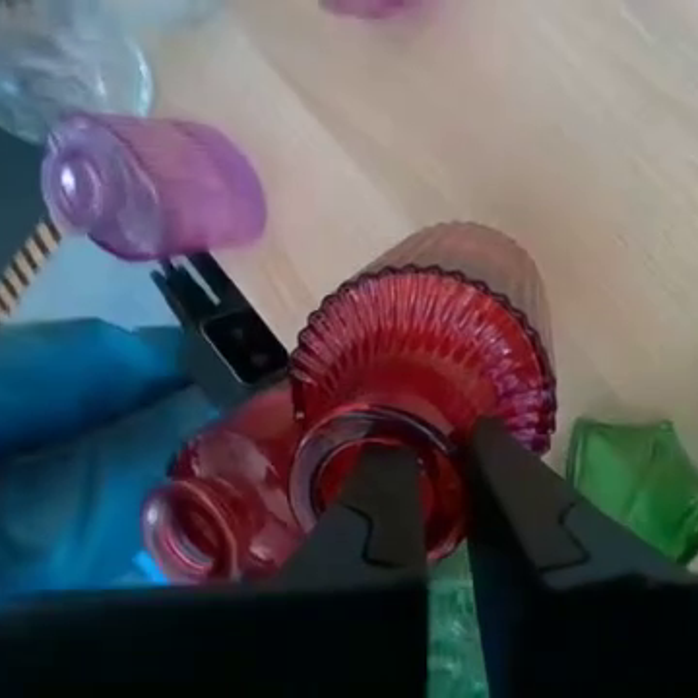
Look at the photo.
Along the camera's depth axis, is the red vase at pixel (421, 357) closer or farther than the ribbed pink vase at pixel (150, 183)?
=> closer
Pretend the robot grabs the red vase at pixel (421, 357) and brings it to the ribbed pink vase at pixel (150, 183). Does the gripper carry it left or right in the frame?
=> left
Please state whether the red vase at pixel (421, 357) is down or up from the ribbed pink vase at pixel (150, 183) in the image frame.
=> down
Does the ribbed pink vase at pixel (150, 183) stay within the width that fits between gripper fingers opened to 20 cm? Answer yes or no.
=> Yes.
